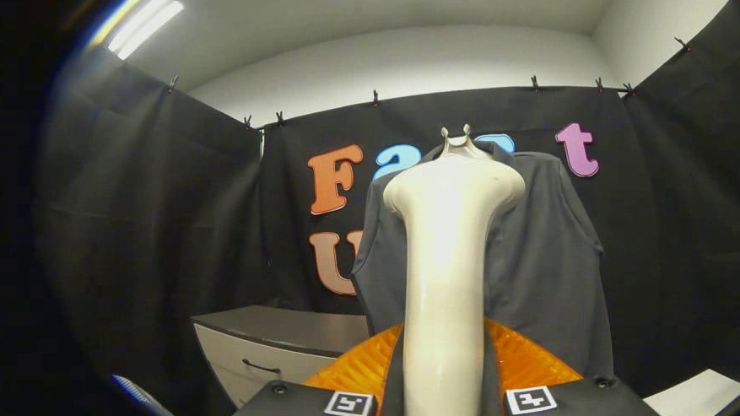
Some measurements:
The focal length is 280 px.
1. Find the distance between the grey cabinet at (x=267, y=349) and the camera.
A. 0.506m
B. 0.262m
A
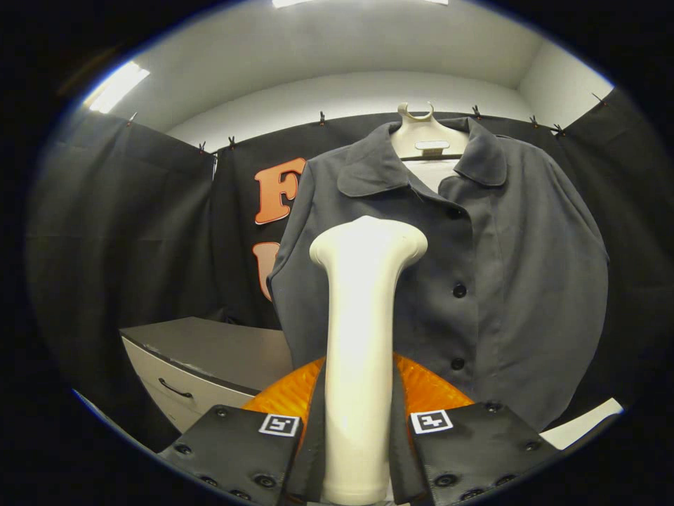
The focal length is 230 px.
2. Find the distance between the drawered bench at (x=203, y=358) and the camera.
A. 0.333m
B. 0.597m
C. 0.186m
A
